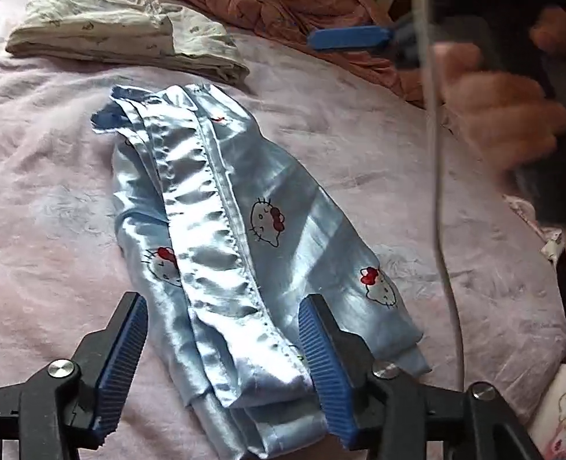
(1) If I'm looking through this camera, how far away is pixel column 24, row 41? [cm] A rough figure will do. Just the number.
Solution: 32
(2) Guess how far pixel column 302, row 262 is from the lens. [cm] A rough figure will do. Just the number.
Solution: 21
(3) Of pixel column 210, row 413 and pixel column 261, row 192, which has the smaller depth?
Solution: pixel column 210, row 413
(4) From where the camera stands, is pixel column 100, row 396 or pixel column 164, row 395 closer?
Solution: pixel column 100, row 396
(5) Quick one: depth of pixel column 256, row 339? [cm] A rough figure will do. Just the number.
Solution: 15
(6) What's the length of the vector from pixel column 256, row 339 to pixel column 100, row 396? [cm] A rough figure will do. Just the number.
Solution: 9
